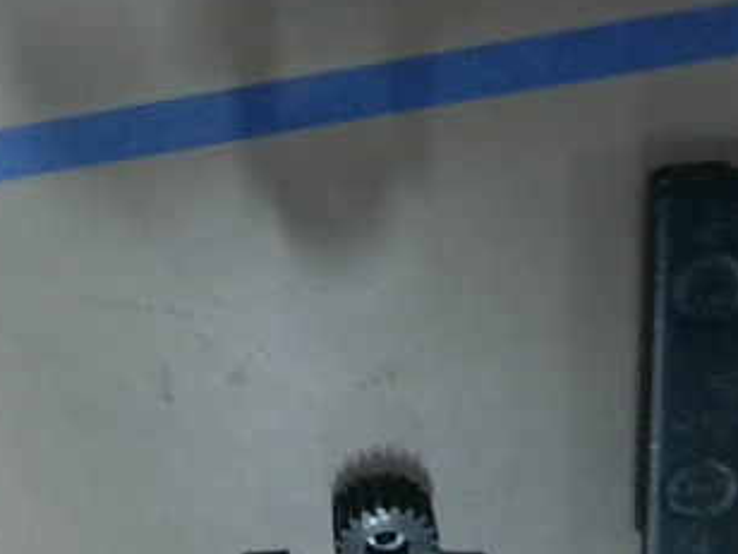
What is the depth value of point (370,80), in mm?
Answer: 184 mm
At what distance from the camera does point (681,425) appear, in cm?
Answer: 21.0 cm
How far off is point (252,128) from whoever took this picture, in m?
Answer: 0.185 m
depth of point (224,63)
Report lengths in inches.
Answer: 7.1 in
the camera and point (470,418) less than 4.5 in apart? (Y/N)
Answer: N
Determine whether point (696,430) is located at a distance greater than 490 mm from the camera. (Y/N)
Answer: N
